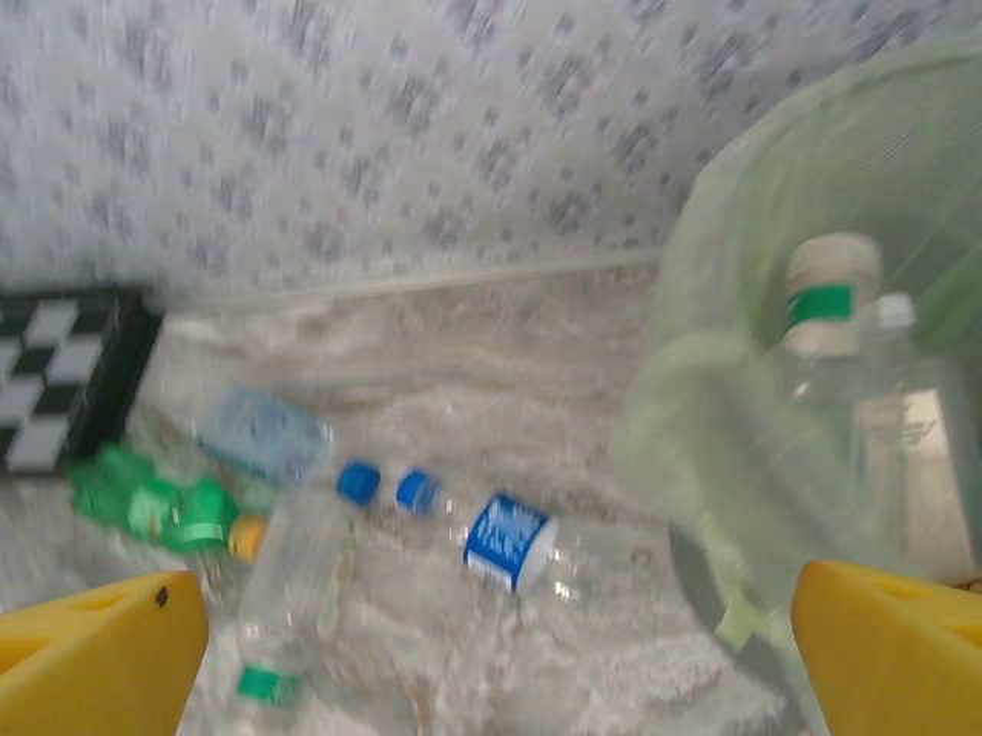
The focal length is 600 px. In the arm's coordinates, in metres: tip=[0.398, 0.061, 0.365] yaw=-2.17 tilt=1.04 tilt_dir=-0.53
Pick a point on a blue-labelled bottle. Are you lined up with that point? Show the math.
Blue-labelled bottle: pixel (516, 542)
Spot straight below the gripper: (570, 726)
Offset right in the picture: about -0.024 m
Offset up in the picture: about 0.100 m
Picture right, in the arm's axes = (cos(yaw), sin(yaw)) = (cos(-2.17), sin(-2.17)) = (-0.564, -0.826)
Picture up, in the arm's axes = (-sin(yaw), cos(yaw)) = (0.826, -0.564)
Move = offset right * picture right + offset up * picture up = -0.024 * (-0.564, -0.826) + 0.100 * (0.826, -0.564) = (0.096, -0.037) m
Target = tip + move = (0.398, 0.061) + (0.096, -0.037) = (0.494, 0.024) m
Length of the move = sqrt(0.096^2 + (-0.037)^2) = 0.103 m
Lined up (within 0.02 m)? 0.103 >= 0.02, so no
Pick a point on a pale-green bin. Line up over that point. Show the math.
Pale-green bin: pixel (723, 338)
Spot straight below the gripper: (570, 726)
Offset right in the picture: about 0.061 m
Offset up in the picture: about 0.082 m
Picture right, in the arm's axes = (cos(yaw), sin(yaw)) = (cos(-2.17), sin(-2.17)) = (-0.564, -0.826)
Picture up, in the arm's axes = (-sin(yaw), cos(yaw)) = (0.826, -0.564)
Move = offset right * picture right + offset up * picture up = 0.061 * (-0.564, -0.826) + 0.082 * (0.826, -0.564) = (0.033, -0.097) m
Target = tip + move = (0.398, 0.061) + (0.033, -0.097) = (0.431, -0.036) m
Length of the move = sqrt(0.033^2 + (-0.097)^2) = 0.102 m
Lined up to begin with (within 0.02 m)? 0.102 >= 0.02, so no
